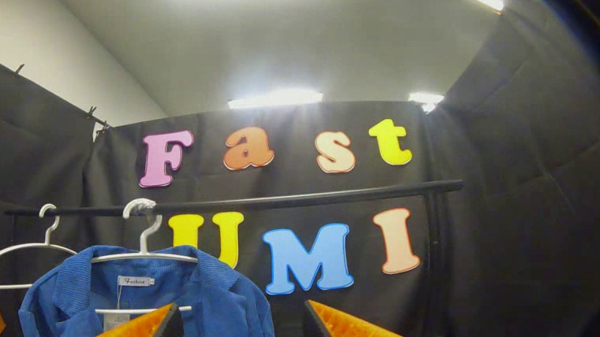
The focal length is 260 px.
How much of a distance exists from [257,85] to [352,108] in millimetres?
1759

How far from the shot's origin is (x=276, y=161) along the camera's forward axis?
1105mm

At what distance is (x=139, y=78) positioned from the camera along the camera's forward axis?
2.240 m

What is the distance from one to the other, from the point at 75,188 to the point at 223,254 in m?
0.820

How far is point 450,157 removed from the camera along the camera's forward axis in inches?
37.79

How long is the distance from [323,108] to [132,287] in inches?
47.74

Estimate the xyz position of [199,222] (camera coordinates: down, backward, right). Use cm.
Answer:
(24.9, -94.6, -40.7)

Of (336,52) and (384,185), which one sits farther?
(336,52)

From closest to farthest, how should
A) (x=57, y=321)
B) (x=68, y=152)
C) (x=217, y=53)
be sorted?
(x=57, y=321) → (x=68, y=152) → (x=217, y=53)

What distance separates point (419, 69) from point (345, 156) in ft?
7.415

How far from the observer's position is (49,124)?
742mm

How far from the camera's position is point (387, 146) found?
46.43 inches

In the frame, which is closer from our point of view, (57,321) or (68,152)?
(57,321)

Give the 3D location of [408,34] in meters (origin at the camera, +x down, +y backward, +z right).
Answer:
(-1.532, -2.023, 1.191)

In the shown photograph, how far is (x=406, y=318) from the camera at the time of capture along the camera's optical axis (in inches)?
30.76

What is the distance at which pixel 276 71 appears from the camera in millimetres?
2556

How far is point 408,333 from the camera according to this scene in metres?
0.748

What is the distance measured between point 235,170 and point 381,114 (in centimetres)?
83.2

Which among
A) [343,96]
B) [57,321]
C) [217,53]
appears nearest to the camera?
[57,321]

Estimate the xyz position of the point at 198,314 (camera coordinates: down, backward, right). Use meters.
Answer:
(0.238, -0.282, -0.135)

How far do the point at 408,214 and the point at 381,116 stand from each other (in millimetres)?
598

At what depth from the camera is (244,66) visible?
2411 millimetres
